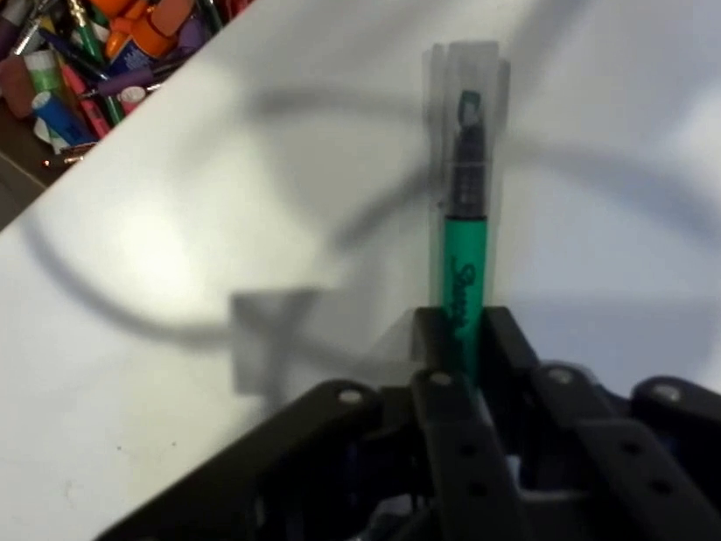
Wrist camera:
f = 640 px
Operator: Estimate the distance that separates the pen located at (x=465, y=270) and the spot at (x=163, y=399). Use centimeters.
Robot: 8.4 cm.
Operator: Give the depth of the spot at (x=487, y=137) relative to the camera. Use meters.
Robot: 0.157 m.
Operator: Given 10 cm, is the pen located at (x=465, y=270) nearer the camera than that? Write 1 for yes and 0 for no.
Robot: 0
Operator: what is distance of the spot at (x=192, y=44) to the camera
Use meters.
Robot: 0.459 m.
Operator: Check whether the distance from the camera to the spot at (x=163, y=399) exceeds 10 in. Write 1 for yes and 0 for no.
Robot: 0
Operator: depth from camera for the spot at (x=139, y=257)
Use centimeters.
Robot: 15.7 cm.
